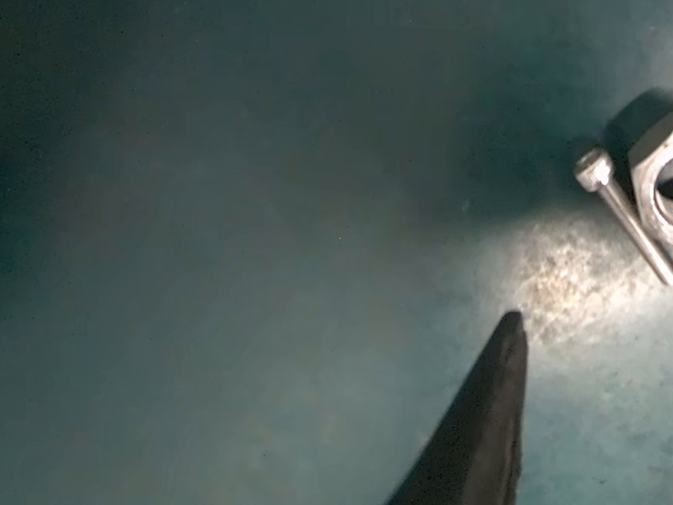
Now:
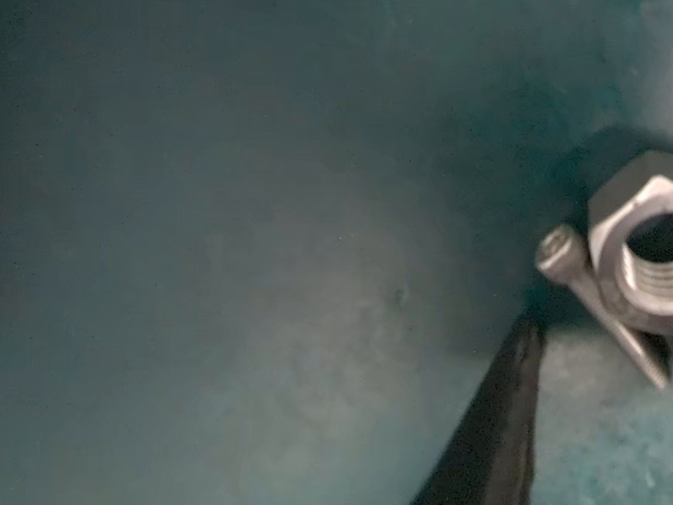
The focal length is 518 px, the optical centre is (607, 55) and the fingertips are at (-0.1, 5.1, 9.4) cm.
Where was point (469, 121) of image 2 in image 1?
[523, 65]
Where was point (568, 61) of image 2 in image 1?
[601, 19]
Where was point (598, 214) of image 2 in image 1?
[635, 157]
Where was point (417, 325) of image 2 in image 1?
[464, 230]
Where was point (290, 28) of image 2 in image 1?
out of view
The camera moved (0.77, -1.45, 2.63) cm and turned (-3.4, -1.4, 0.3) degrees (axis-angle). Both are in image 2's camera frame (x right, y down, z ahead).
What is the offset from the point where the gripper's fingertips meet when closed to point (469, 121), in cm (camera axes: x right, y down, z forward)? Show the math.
Match in image 1: (523, 65)
Lens distortion: small
Corrected for the turn = (523, 65) rotated by (3.4, 1.4, -0.3) degrees = (536, 35)
Disparity in y = 35 - 121 = -86 px
Pixels from centre = 35 - 55 = -20 px
Depth = (focal length × move down - pixels from centre × move ahead) / disparity = (518 × (-1.45) - (-20) × 2.63) / (-86) = (-751.1 - (-52.6)) / (-86) = -698.5 / (-86) = 8.1 cm
Right of the camera = (x - centre x) × depth / focal length = (469 - 607) × 8.1 / 518 = -2.2 cm
Down from the camera = (y - centre y) × depth / focal length = (121 - 55) × 8.1 / 518 = 1.0 cm
From the fingertips = (right, down, depth) - fingertips = (-2.2, 1.0, 8.1) - (-0.1, 5.1, 9.4) = (-2.1, -4.1, -1.3) cm
Between the fingers? no
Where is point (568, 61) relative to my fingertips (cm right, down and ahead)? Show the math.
Match in image 1: (601, 19)
Lens distortion: small
Corrected for the turn = (601, 19) rotated by (3.4, 1.4, -0.3) degrees = (613, -12)
Disparity in y = -12 - 61 = -73 px
Pixels from centre = -12 - 55 = -67 px
Depth = (focal length × move down - pixels from centre × move ahead) / disparity = (518 × (-1.45) - (-67) × 2.63) / (-73) = (-751.1 - (-176.21)) / (-73) = -574.89 / (-73) = 7.9 cm
Right of the camera = (x - centre x) × depth / focal length = (568 - 607) × 7.9 / 518 = -0.6 cm
Down from the camera = (y - centre y) × depth / focal length = (61 - 55) × 7.9 / 518 = 0.1 cm
From the fingertips = (right, down, depth) - fingertips = (-0.6, 0.1, 7.9) - (-0.1, 5.1, 9.4) = (-0.5, -5.0, -1.5) cm
Between the fingers? no
